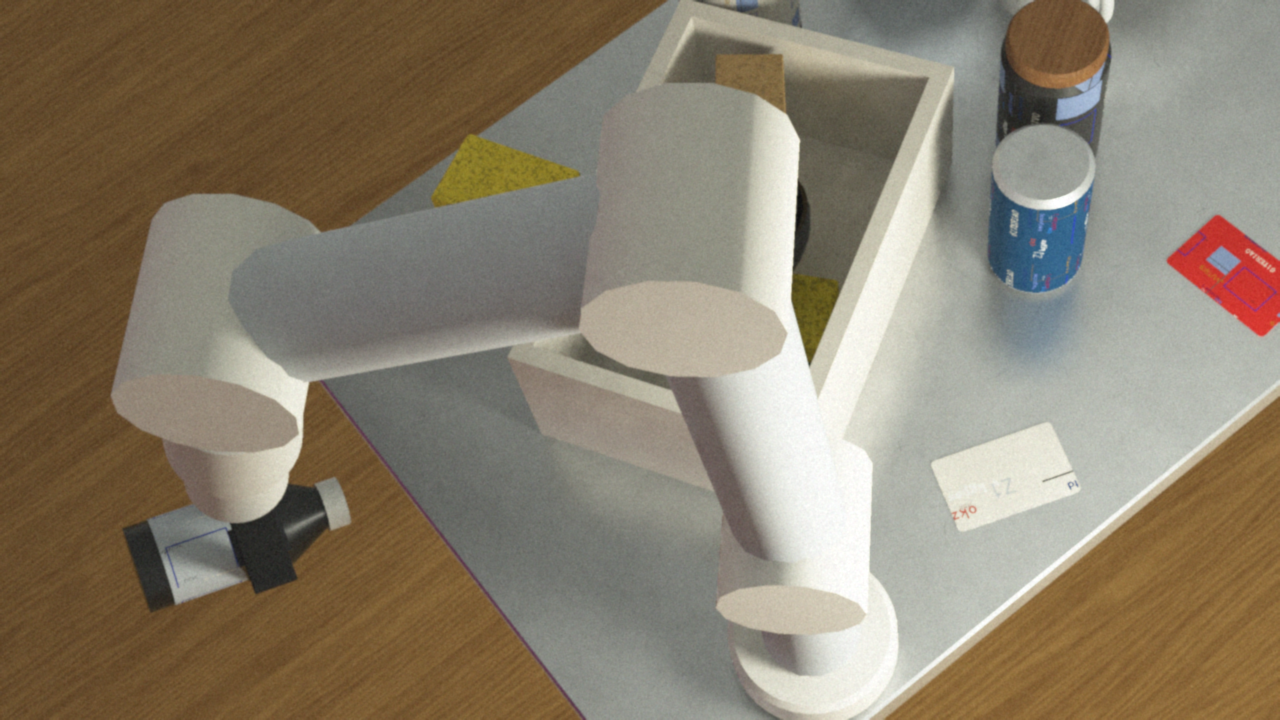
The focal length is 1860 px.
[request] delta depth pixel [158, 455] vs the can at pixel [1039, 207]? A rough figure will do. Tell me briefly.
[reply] Close to 101 cm.
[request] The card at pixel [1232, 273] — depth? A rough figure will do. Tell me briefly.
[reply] Depth: 129 cm.
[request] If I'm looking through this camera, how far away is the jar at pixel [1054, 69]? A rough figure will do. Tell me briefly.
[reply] The camera is 122 cm from the jar at pixel [1054, 69].
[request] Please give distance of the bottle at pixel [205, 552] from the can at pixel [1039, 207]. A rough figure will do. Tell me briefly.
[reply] That's roughly 56 cm.
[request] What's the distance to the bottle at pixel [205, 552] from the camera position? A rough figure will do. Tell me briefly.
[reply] The camera is 108 cm from the bottle at pixel [205, 552].
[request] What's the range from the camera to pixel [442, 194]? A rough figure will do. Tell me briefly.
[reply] That's 137 cm.
